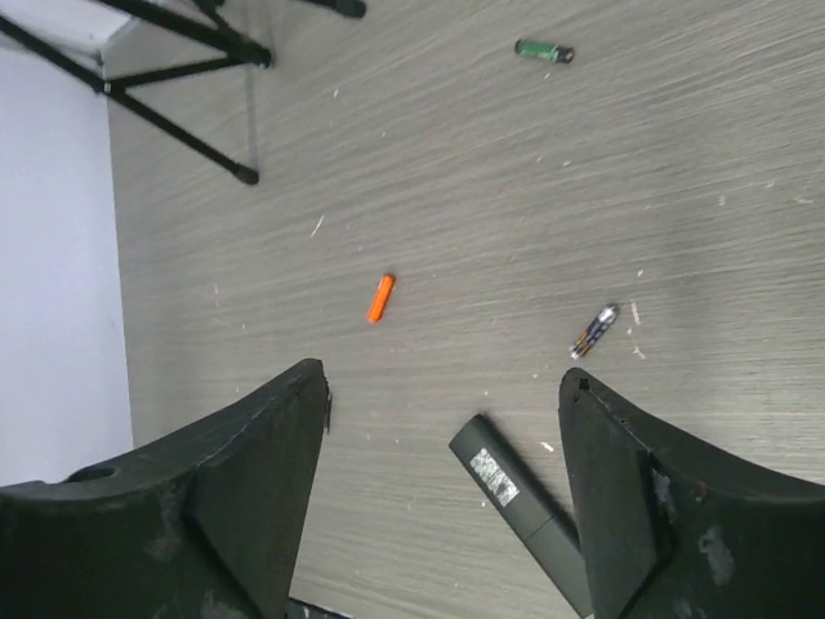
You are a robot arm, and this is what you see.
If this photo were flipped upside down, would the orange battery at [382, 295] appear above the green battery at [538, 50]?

yes

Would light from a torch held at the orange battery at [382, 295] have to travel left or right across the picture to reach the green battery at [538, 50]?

right

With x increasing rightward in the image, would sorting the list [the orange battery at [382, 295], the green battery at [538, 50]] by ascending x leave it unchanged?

yes

